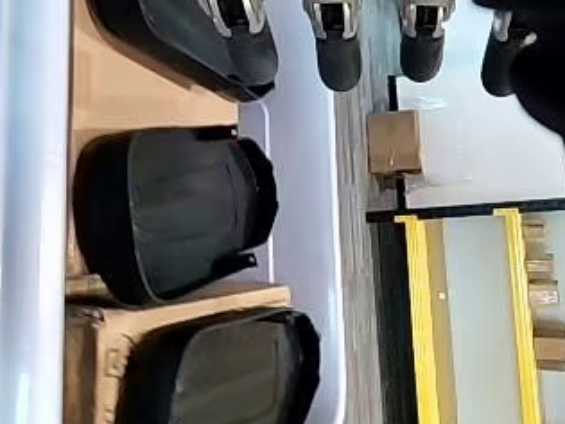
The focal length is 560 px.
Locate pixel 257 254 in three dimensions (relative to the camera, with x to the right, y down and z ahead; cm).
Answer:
(-2.3, 4.1, 56.2)

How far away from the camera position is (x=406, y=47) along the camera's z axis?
17.3 centimetres

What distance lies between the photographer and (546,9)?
0.05 m

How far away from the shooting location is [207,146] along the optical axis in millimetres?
470

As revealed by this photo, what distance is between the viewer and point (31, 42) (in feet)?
0.80

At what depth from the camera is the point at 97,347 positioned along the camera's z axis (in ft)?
1.09

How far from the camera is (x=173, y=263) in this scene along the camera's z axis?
430 millimetres

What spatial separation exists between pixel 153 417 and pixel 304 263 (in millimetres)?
265

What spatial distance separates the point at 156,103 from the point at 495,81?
0.32 m

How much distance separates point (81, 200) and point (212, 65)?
0.530ft

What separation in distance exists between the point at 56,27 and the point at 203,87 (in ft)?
0.78

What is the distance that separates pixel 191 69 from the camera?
43.8 centimetres

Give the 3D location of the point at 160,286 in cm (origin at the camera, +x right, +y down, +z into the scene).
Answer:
(-8.1, 5.1, 40.5)

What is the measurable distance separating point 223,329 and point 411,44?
29.5 cm

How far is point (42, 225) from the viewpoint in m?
0.25

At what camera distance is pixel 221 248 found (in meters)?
0.49

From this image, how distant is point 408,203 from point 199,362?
139.4cm

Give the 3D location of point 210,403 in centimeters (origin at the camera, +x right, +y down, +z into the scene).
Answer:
(-4.8, 13.5, 41.1)
